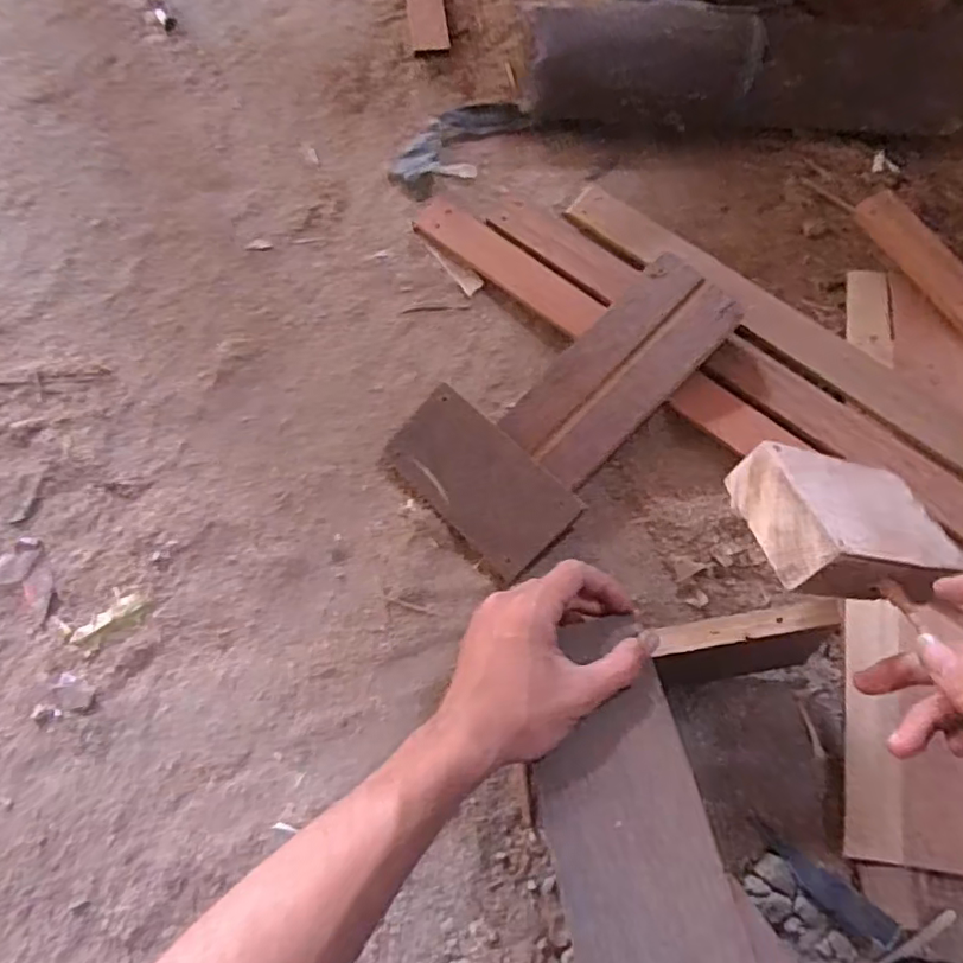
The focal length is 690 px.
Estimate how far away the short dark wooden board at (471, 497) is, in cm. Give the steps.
Opposite edges: (405, 422), (547, 551)
True size ≈ 14.4 cm
Size in the image = √((547 - 405)² + (551 - 422)²) = 192 px
Distance = focal length × true size / size in the image = 690 × 14.4 / 192 = 51.8 cm
